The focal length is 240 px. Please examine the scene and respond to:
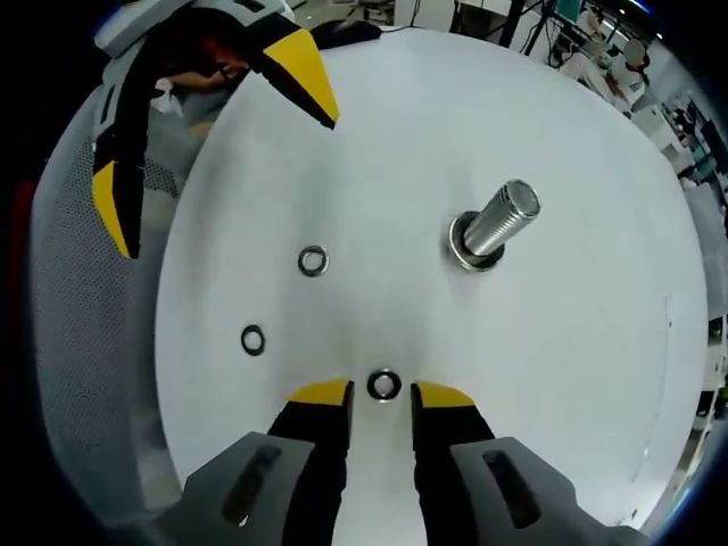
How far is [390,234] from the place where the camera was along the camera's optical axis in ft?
0.474

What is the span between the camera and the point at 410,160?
0.514 feet

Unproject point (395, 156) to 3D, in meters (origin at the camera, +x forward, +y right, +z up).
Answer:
(0.158, 0.016, 0.088)

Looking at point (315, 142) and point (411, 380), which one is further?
point (315, 142)

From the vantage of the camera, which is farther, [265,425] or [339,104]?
[339,104]

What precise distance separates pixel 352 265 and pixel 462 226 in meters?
0.068

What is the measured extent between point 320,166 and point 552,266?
0.598 ft

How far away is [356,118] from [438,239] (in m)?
0.122

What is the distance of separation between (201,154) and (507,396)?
322mm

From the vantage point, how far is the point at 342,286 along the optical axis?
0.454 feet

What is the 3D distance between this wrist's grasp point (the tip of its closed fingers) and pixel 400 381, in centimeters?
1.3

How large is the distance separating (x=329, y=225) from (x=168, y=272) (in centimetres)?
14.0

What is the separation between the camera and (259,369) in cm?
12.8

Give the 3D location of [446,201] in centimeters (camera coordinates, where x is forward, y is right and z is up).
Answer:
(14.9, 4.9, 5.1)

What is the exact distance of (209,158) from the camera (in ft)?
0.544

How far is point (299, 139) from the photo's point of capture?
0.539 ft

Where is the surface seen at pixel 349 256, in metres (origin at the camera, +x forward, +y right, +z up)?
(0.142, -0.013, 0.013)

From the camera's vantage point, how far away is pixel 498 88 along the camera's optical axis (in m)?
0.184

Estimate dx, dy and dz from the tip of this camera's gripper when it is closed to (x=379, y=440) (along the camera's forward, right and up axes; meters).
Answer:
(-0.007, 0.000, -0.034)

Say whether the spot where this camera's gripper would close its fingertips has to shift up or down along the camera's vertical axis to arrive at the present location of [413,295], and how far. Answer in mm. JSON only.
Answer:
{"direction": "up", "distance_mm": 52}

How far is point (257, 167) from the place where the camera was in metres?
0.159

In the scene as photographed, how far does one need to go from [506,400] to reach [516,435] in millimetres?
31

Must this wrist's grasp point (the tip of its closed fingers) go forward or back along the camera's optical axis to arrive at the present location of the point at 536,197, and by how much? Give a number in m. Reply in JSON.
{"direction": "back", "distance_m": 0.048}

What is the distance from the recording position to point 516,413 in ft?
0.391

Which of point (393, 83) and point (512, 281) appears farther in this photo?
point (393, 83)
